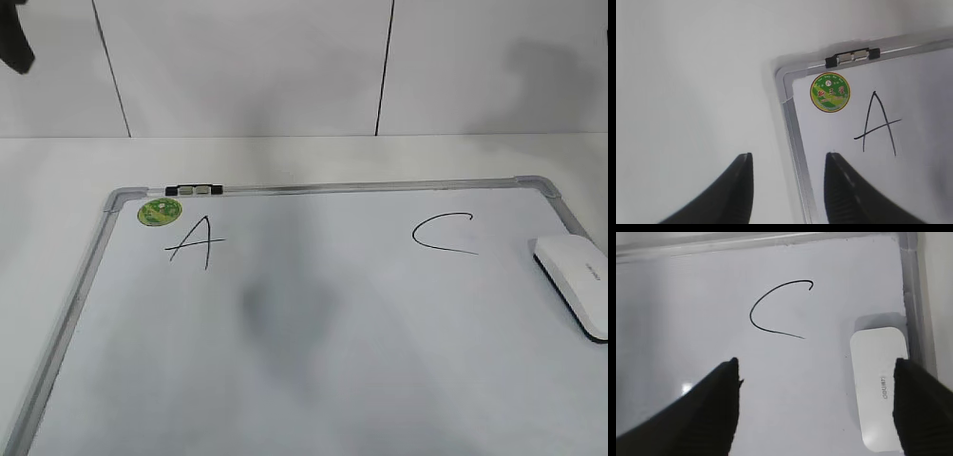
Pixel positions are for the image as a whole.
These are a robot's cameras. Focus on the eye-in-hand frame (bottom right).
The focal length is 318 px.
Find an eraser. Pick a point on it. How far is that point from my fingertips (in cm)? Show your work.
Where the fingertips would meet: pixel (814, 381), depth ≈ 12.1 cm
Eraser: pixel (880, 388), depth ≈ 34.2 cm
Ahead = object depth - fingertip depth = 34.2 - 12.1 = 22.1 cm
Right of the fingertips ≈ 6.8 cm
Down from the fingertips ≈ 5.4 cm
Total distance = √(ahead² + right² + down²) = √(22.1² + 6.8² + 5.4²) = 23.7 cm
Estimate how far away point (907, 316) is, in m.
0.376
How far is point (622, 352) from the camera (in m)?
0.437
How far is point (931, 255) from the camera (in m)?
0.379
